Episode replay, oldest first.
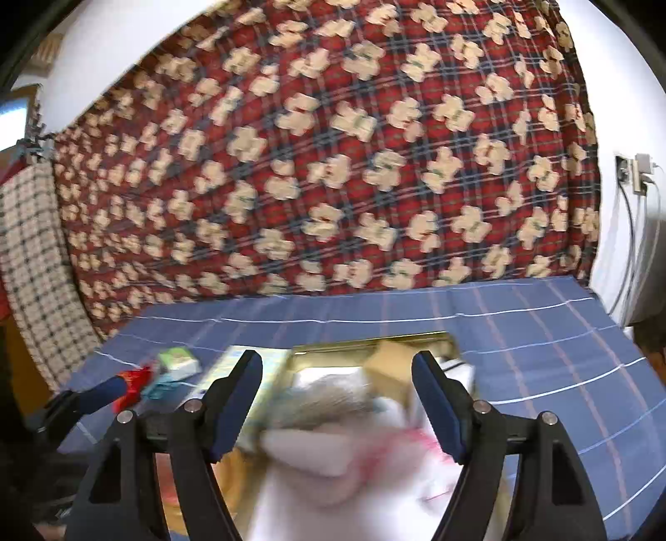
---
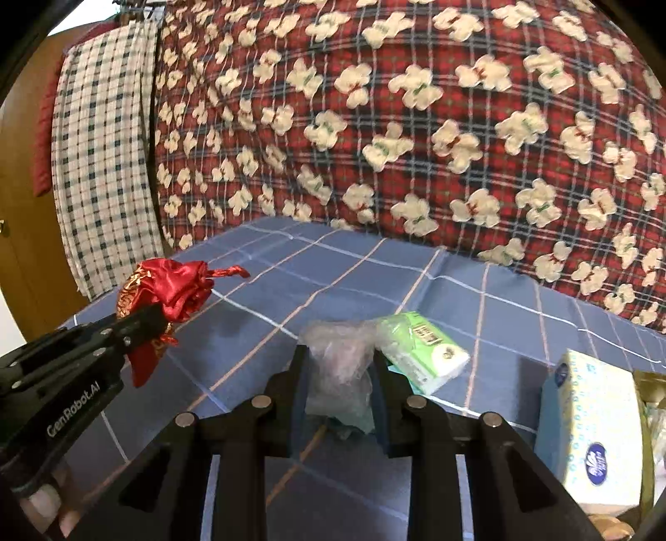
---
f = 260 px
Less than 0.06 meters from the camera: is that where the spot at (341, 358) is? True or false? False.
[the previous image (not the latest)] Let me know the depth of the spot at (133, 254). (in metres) 0.564
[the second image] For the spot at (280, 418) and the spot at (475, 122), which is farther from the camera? spot at (475, 122)
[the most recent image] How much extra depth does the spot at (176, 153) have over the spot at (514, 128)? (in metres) 0.352
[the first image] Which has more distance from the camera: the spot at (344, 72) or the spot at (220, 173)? spot at (220, 173)
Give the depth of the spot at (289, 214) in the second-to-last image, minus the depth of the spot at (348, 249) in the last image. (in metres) 0.071
